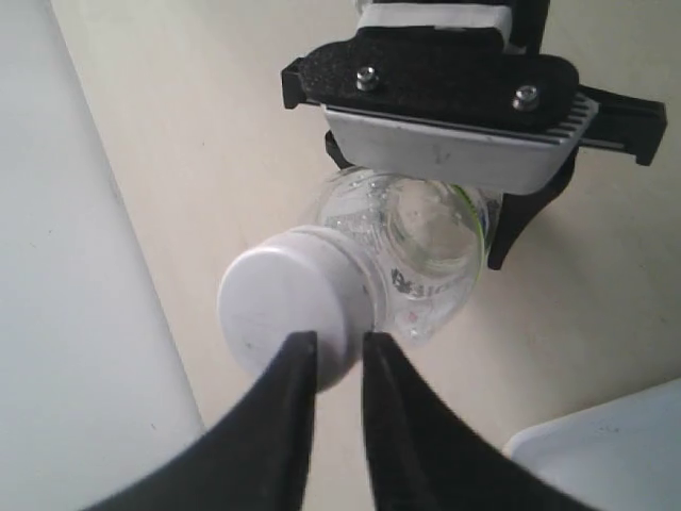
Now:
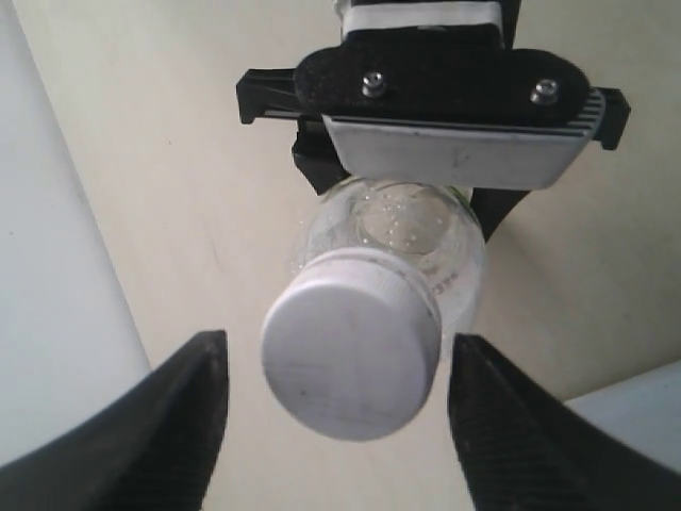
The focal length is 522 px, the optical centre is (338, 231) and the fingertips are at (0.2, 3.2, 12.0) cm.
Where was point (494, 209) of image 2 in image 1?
[520, 213]
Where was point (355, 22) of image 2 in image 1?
[368, 19]
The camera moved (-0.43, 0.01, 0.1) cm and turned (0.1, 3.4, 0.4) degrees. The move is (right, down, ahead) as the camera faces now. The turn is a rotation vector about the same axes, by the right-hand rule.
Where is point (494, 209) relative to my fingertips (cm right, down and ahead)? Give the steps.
Match in image 1: (520, 213)
Lens distortion: small
With the camera's turn undone = (520, 213) rotated by (-0.1, -3.4, -0.4) degrees = (486, 213)
Shift in x = 486 − 494 = -8 px, too small to triangulate
Depth by eye ≈ 20.1 cm
Right of the camera = (x − centre x) × depth ÷ focal length = (494 − 338) × 20.1 ÷ 522 = 6.0 cm
Down from the camera = (y − centre y) × depth ÷ focal length = (209 − 231) × 20.1 ÷ 522 = -0.8 cm
Offset = (right, down, depth) − fingertips = (6.0, -0.8, 20.1) − (0.2, 3.2, 12.0) = (5.8, -4.0, 8.1) cm
Between the fingers? no
